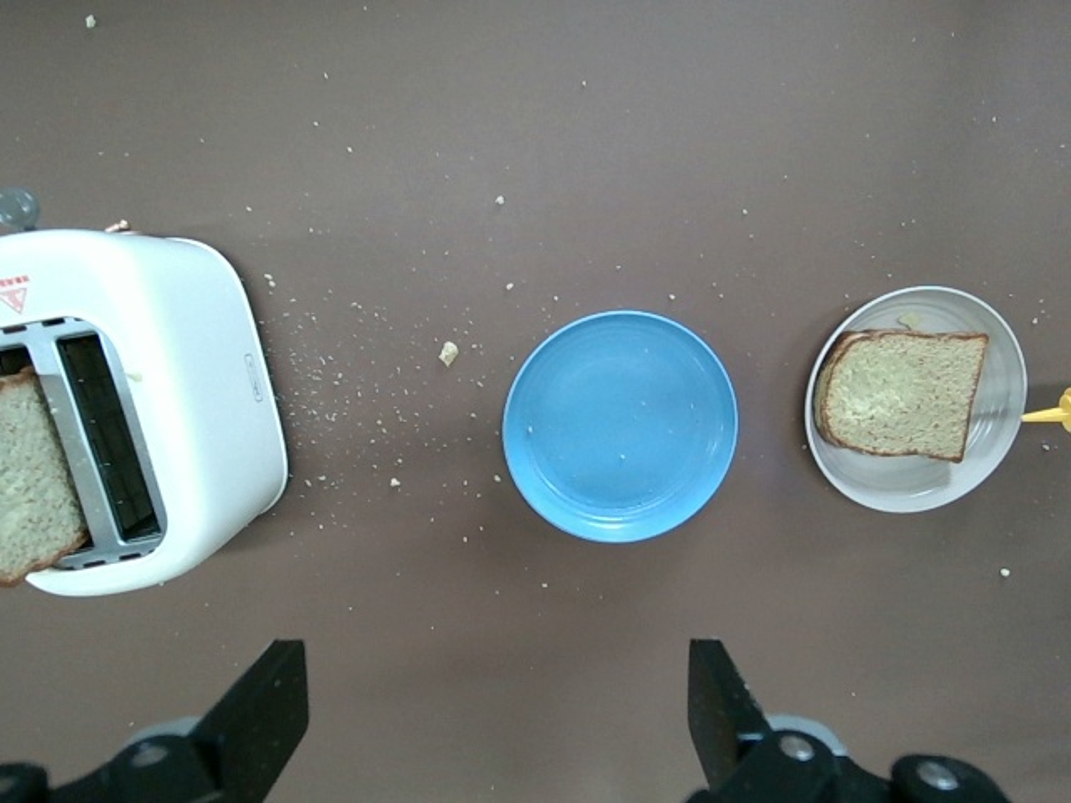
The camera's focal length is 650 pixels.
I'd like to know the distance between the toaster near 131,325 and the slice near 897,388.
Around 57.3 centimeters
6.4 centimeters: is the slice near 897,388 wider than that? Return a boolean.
True
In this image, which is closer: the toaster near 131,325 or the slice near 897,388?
The toaster
